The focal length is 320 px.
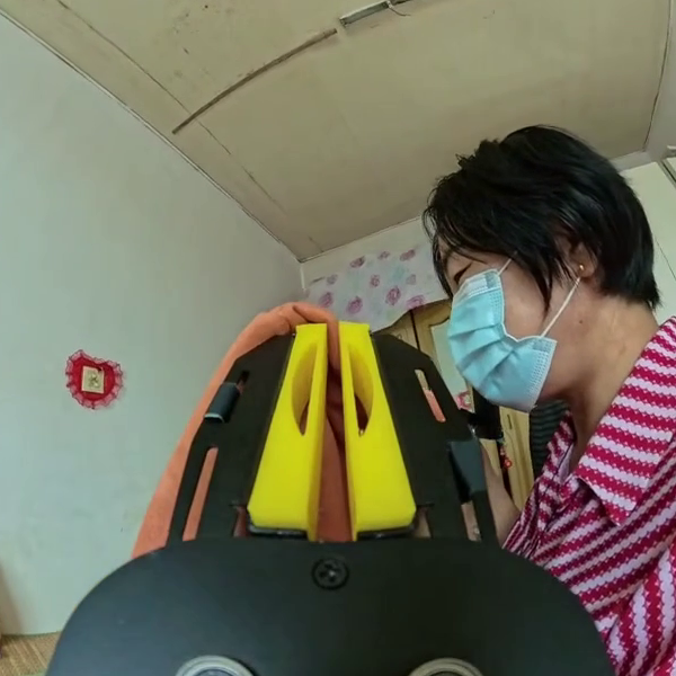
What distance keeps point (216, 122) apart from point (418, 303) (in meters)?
2.100

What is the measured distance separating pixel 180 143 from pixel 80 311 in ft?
5.570

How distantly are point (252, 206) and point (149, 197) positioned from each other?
1159 mm

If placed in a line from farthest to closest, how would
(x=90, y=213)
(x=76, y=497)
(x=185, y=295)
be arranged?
(x=185, y=295) > (x=90, y=213) > (x=76, y=497)

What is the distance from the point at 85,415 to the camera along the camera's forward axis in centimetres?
124.4

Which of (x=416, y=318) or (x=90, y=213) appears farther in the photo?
(x=416, y=318)

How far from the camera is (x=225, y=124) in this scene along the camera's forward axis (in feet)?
6.809

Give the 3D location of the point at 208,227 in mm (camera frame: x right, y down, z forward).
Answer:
(-1066, -919, 2404)

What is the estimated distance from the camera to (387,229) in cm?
332.3

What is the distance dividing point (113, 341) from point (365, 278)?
6.256 ft

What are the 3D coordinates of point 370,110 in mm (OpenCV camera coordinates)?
(253, -1727, 2049)

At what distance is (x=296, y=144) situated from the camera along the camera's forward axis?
7.582ft

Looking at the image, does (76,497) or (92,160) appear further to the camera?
(92,160)

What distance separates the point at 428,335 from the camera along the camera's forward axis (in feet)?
7.371

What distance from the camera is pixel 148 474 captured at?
147.0 cm

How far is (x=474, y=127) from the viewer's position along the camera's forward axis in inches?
84.48

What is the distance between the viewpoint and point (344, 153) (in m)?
2.409

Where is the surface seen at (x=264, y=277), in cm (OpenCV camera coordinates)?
(-71.2, -58.3, 298.0)

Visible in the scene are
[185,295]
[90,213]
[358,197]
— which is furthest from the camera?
[358,197]

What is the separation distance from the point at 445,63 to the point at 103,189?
8.114 feet

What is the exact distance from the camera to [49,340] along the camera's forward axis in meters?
1.147

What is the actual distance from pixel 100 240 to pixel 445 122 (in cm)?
262.2

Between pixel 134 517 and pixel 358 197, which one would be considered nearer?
pixel 134 517
